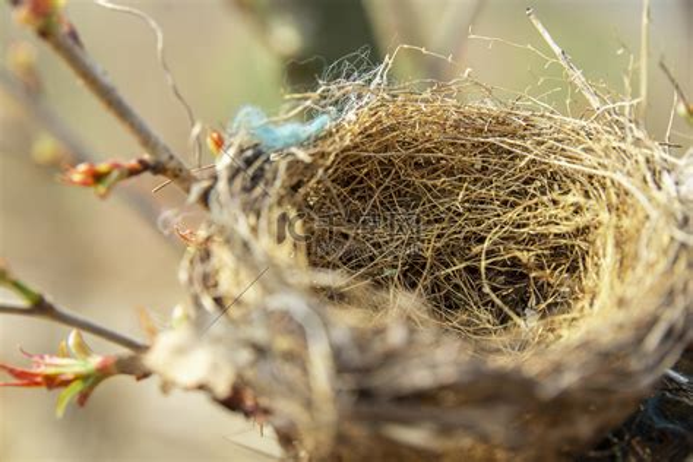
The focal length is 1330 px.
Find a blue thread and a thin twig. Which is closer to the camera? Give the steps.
Blue thread: pixel (277, 132), depth ≈ 33.9 cm
Thin twig: pixel (120, 108), depth ≈ 30.2 cm
Compare the depths: 30.2 < 33.9
Closer to the camera: thin twig
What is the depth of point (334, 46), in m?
0.46
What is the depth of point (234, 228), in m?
0.30
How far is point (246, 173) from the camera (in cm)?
32.8
